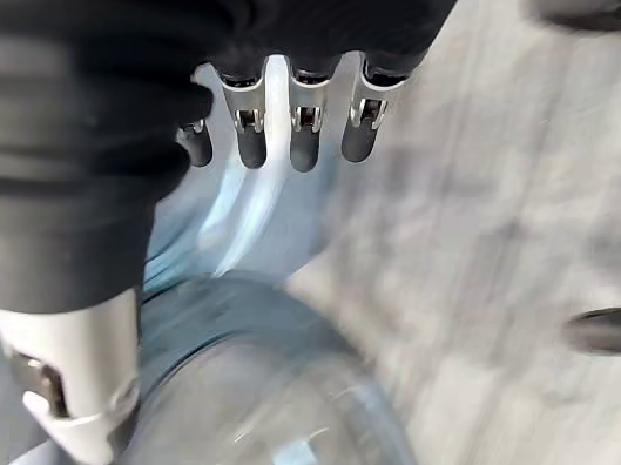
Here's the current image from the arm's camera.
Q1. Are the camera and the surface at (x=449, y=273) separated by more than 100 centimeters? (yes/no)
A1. no

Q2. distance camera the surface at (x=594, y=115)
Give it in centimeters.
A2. The surface at (x=594, y=115) appears at a camera distance of 51.0 centimeters.

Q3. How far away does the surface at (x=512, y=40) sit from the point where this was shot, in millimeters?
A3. Looking through the camera, the surface at (x=512, y=40) is about 522 millimeters away.

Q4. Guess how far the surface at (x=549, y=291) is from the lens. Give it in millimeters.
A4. The z-distance from the camera to the surface at (x=549, y=291) is 583 millimeters.

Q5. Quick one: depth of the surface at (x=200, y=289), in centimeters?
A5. The distance between the lens and the surface at (x=200, y=289) is 37.2 centimeters.

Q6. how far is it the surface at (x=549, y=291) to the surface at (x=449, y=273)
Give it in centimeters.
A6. As the crow flies, the surface at (x=549, y=291) to the surface at (x=449, y=273) is 13.6 centimeters.

